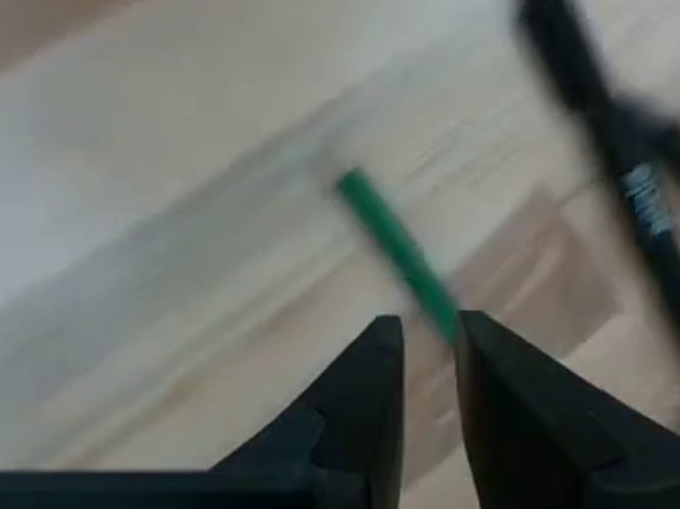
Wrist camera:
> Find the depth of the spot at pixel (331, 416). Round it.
7 cm
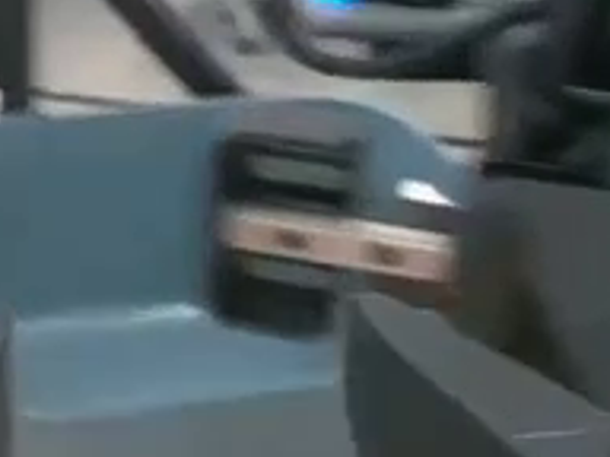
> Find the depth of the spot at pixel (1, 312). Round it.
53 cm
